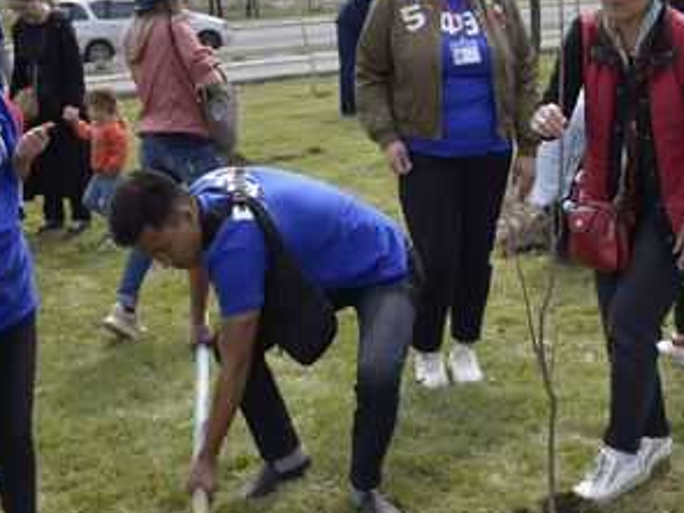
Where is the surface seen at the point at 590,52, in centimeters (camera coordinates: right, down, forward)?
(88, -72, 394)

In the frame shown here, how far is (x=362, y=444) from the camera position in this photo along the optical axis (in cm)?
417

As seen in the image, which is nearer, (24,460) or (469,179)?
(24,460)

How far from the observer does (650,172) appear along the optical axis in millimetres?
3829

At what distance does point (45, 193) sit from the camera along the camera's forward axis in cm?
964

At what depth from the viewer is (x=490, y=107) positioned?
507 centimetres

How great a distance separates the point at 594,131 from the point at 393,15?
55.8 inches

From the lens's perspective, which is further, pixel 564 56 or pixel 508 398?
pixel 508 398

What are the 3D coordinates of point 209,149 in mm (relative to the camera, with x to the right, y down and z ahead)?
(-750, -612, 6714)

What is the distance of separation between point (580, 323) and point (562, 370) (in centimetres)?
68

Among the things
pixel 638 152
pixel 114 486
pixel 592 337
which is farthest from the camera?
pixel 592 337

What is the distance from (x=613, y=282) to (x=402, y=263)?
819 mm

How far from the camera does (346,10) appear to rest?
11.3 m

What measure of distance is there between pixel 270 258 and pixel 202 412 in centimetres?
81

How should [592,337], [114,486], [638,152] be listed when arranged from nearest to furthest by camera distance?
[638,152], [114,486], [592,337]

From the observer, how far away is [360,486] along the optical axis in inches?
166

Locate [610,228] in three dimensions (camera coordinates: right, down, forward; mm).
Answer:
(950, -101, 3909)

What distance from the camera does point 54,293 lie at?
7870 mm

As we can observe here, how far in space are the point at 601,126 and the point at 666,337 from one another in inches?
87.4

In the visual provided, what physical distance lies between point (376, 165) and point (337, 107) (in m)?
5.25

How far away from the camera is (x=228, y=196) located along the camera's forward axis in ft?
12.6

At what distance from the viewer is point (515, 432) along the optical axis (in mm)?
4853
